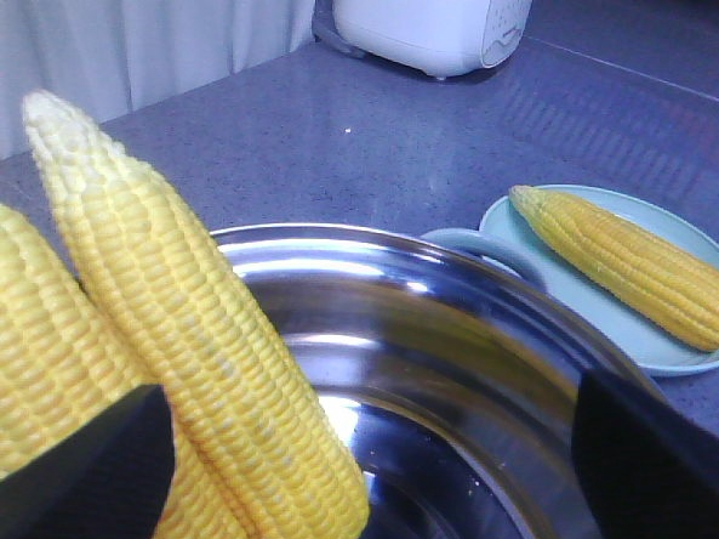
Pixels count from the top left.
(1) Give the lateral move that would center the gripper on the corn at pixel 667,284. [metres] Round it. Format: JSON Use signs: + is right.
Solution: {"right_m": 0.20}
(2) How far ahead along the tool axis is the pot from the TCP, in metres? Round it. Format: JSON
Solution: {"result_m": 0.12}
(3) Are my finger tips less than 0.2 m off from the cream plate? Format: JSON
Solution: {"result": false}
